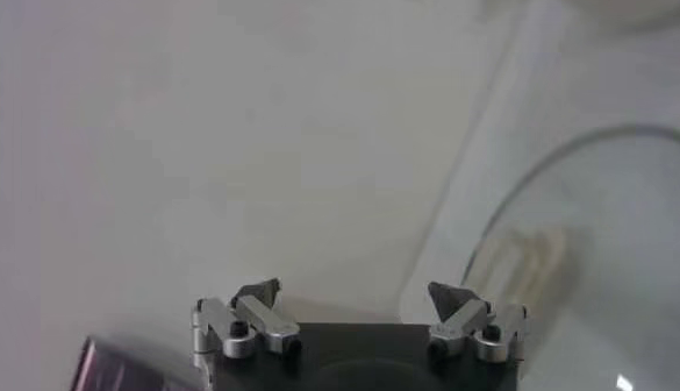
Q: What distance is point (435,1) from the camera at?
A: 22.4 inches.
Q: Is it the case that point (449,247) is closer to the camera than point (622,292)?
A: Nope.
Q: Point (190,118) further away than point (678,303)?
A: Yep.
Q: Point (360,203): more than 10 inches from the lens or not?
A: Yep.
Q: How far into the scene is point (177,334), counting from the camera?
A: 25.5 inches.
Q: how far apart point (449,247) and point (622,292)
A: 11.3 inches.
